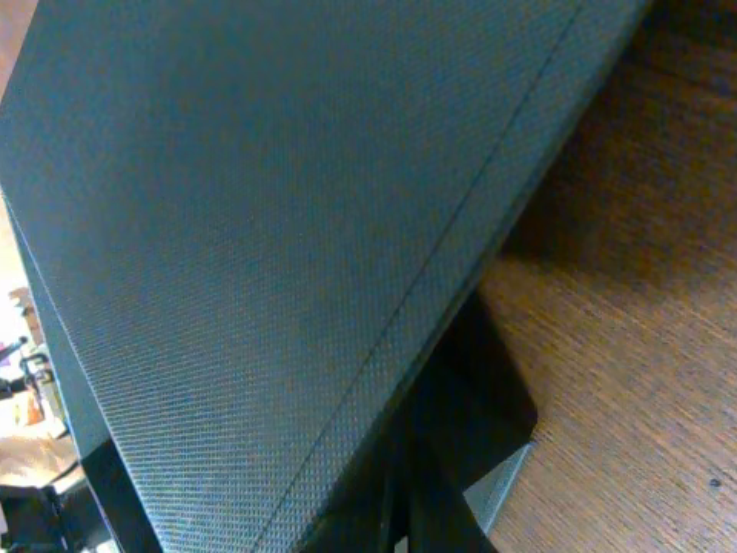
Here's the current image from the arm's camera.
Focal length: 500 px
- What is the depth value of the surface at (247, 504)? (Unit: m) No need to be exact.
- 0.09 m.
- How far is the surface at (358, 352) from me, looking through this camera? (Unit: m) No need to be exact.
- 0.08 m.
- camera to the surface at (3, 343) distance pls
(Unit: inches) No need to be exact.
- 79 in.
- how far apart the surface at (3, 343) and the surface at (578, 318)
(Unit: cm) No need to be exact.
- 240 cm.
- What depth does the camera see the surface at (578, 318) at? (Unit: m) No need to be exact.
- 0.11 m.
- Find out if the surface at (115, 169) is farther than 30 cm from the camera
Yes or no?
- No.
